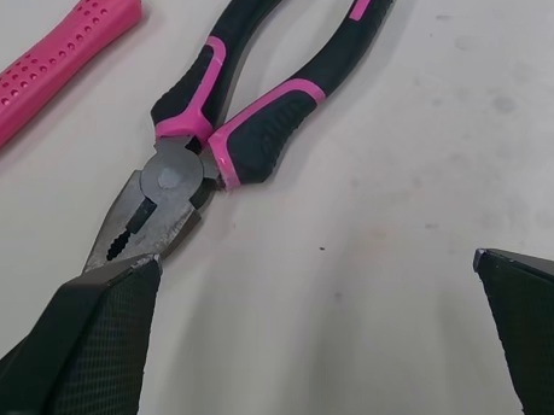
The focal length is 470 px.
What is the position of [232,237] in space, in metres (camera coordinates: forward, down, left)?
(0.158, 0.010, 0.015)

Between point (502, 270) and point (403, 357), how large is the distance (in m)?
0.055

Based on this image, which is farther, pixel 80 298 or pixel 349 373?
pixel 349 373

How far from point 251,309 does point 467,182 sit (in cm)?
8.2

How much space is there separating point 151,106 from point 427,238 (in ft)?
0.366

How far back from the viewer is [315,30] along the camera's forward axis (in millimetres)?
188

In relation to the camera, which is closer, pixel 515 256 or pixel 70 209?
pixel 515 256

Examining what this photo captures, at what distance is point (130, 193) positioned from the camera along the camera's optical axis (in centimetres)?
15.4

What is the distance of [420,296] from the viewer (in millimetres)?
144

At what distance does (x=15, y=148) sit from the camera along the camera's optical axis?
180mm

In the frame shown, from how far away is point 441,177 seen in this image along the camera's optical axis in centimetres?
15.9

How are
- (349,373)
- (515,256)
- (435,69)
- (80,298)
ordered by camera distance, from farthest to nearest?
1. (435,69)
2. (349,373)
3. (515,256)
4. (80,298)

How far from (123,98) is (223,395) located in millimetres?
117

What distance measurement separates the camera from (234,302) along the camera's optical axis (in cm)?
15.0

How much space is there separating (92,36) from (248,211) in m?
0.093

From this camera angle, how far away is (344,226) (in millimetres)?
155

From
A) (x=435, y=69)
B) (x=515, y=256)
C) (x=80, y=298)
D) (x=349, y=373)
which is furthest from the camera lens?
(x=435, y=69)

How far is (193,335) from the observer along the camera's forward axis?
14.6cm

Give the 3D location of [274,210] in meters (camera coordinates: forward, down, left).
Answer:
(0.160, 0.001, 0.001)

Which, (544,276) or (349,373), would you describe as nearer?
(544,276)

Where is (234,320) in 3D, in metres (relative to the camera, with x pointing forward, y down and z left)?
(0.147, 0.035, 0.013)

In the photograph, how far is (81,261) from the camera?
0.525 ft
